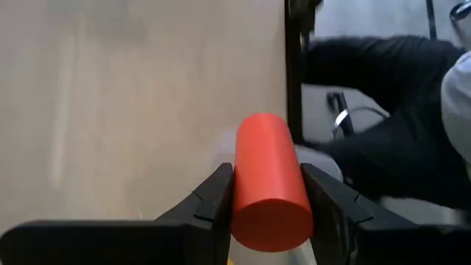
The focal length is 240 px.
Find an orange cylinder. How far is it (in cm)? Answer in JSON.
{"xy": [272, 223], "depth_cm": 7.9}
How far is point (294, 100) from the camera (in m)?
0.336
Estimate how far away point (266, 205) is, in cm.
7.5
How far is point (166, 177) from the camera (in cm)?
27.2
